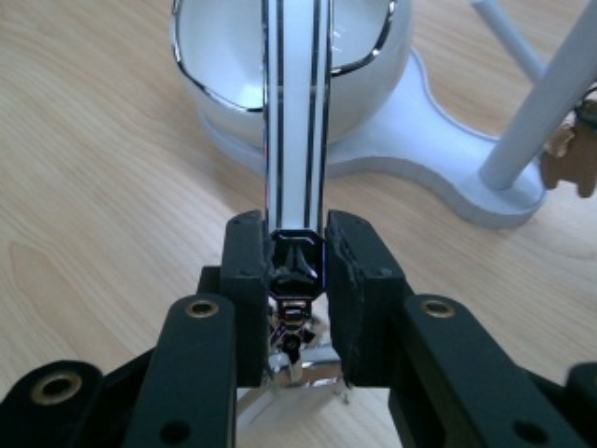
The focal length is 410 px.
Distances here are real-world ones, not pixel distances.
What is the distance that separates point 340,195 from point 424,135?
6.7cm

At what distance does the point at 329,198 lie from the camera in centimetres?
25.9

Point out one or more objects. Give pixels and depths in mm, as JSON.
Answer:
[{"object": "shiny metal spoon", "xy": [295, 140], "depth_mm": 93}, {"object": "small brown gingerbread-shaped charm", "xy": [586, 155], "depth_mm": 211}]

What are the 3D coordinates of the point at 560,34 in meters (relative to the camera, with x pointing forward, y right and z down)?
(0.342, 0.208, -0.152)

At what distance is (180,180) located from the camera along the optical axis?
265mm

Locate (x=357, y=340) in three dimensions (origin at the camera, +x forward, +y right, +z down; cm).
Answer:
(8.1, 1.1, 2.3)

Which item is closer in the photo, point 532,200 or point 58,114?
point 532,200

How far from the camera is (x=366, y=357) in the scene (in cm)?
8.1

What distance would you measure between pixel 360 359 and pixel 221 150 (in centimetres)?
22.0

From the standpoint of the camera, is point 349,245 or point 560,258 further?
point 560,258

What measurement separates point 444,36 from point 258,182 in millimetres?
207

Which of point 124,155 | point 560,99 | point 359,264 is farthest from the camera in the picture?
point 124,155

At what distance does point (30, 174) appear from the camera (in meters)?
0.266

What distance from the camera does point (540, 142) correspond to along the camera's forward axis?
0.217 metres

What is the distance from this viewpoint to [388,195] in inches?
10.29

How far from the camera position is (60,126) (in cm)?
28.9

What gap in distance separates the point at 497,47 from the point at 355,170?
17.4cm

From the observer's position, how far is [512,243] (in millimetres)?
245
